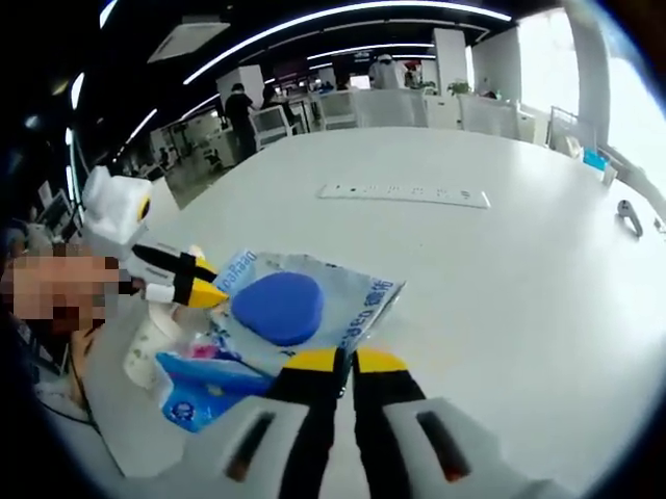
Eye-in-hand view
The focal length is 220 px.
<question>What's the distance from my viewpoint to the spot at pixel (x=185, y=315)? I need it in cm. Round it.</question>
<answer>about 22 cm</answer>
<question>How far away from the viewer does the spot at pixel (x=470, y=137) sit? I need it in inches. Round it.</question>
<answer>about 23 in</answer>
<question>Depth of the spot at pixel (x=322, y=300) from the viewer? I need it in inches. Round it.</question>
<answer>about 7 in</answer>
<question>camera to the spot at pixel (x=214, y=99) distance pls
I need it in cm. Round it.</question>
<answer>about 394 cm</answer>
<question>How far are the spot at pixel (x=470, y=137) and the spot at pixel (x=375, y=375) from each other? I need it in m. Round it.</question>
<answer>about 0.81 m</answer>
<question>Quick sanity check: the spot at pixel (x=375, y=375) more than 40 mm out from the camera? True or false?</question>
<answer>true</answer>
